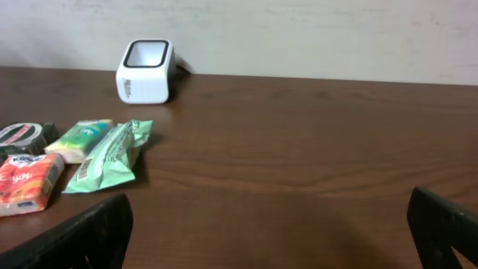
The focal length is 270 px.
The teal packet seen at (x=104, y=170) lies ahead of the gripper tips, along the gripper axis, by 174 millimeters.
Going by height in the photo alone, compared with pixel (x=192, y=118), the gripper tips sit lower.
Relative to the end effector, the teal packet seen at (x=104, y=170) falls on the left.
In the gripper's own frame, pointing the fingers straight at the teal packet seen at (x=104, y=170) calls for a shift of 178 millimeters to the left and 105 millimeters down.
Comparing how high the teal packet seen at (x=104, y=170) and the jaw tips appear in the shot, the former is higher.
